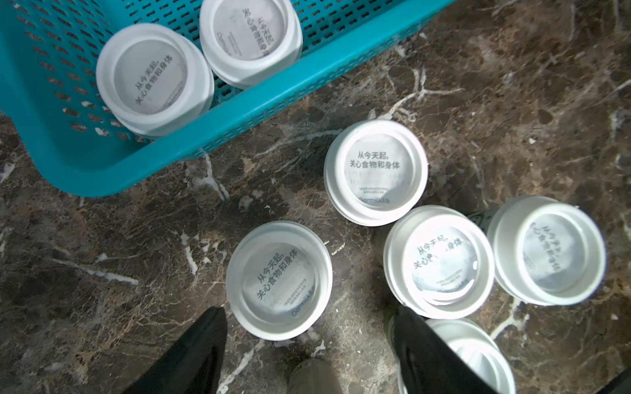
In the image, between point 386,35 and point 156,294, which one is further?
point 156,294

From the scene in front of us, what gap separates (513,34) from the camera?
0.245m

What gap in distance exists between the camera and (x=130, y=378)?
0.205 meters

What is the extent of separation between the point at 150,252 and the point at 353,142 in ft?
0.702

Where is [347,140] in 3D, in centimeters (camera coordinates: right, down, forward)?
(2.5, -3.2, 14.8)

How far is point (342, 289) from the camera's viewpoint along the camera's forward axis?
0.218m

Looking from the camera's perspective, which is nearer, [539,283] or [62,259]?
[539,283]

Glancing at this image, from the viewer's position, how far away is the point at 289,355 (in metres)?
0.212

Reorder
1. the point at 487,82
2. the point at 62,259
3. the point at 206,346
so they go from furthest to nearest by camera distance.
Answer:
the point at 487,82
the point at 62,259
the point at 206,346

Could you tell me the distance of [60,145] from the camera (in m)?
0.118

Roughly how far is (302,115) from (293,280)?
15.3 cm

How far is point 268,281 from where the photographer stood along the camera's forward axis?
0.152 m

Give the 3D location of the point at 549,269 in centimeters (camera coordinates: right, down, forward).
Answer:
(17.3, 5.3, 15.9)

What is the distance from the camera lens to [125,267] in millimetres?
213

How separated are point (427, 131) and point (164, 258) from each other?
0.292m

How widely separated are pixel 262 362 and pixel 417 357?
18.6 cm

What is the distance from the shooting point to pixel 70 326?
20.7 centimetres

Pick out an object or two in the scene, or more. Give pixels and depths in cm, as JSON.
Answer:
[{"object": "turquoise basket", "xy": [136, 164], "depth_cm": 11.7}]
